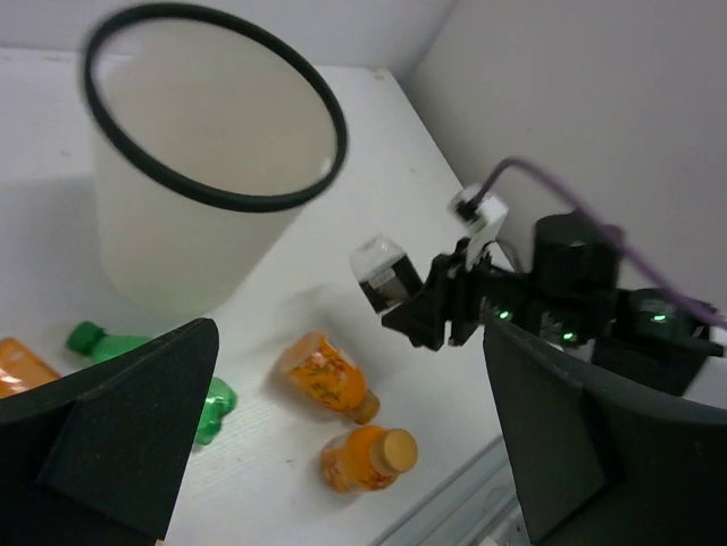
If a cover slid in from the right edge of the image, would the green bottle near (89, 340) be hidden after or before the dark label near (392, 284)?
After.
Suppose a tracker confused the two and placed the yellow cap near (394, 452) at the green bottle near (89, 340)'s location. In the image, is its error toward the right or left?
Left.
